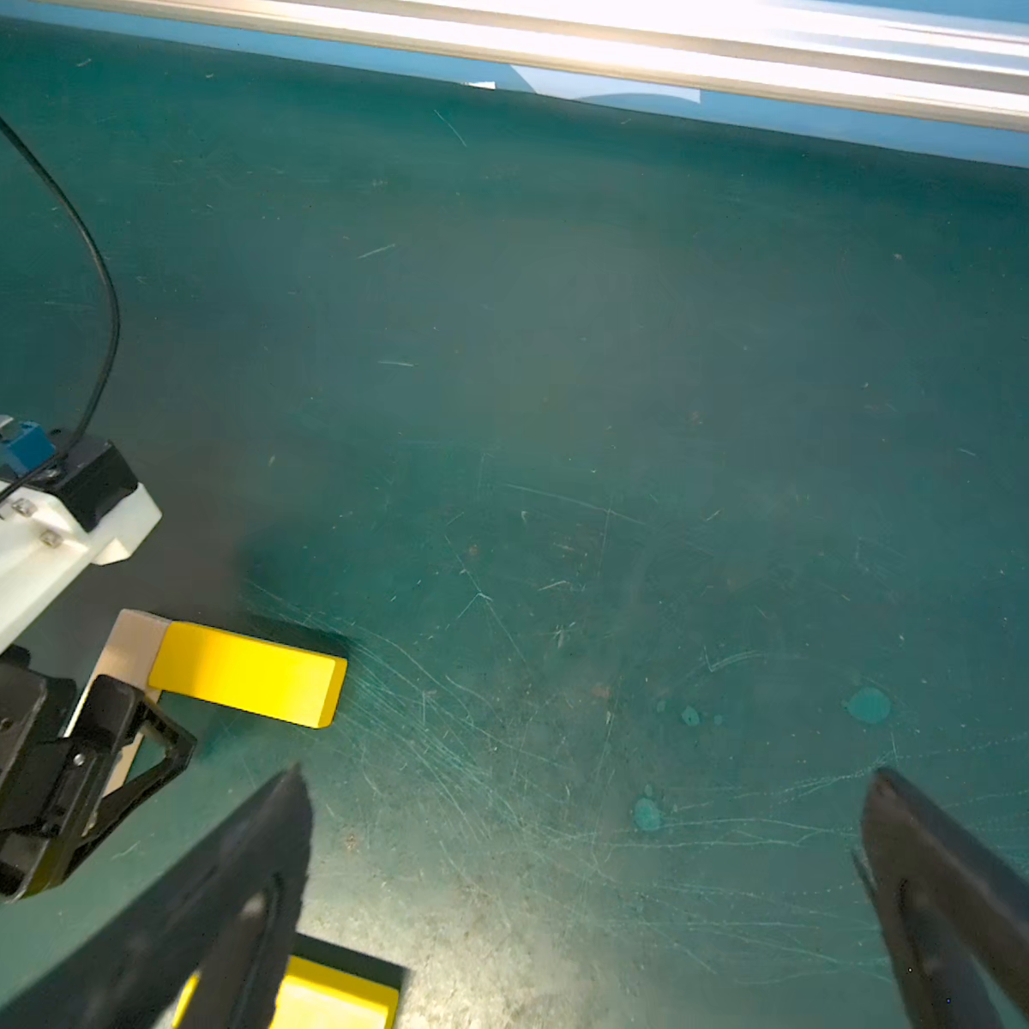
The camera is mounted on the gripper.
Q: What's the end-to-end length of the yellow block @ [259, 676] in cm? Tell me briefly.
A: around 9.5 cm
